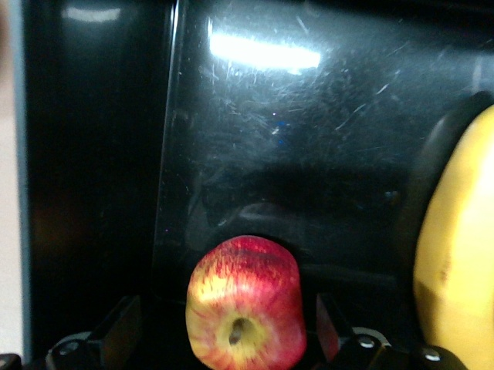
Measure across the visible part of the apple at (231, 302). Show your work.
Real size ≈ 5.9 cm
Opposite edges: (187, 302), (301, 302)
Size in the image = 301 - 187 = 114 px
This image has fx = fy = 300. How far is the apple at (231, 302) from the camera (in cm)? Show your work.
Depth = focal length × real size / size in the image = 300 × 5.9 / 114 = 15.5 cm
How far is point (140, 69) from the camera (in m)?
0.151
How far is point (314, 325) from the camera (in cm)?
21.5
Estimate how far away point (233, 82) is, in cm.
18.0
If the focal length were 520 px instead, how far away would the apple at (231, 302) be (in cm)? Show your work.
Depth = focal length × real size / size in the image = 520 × 5.9 / 114 = 26.9 cm
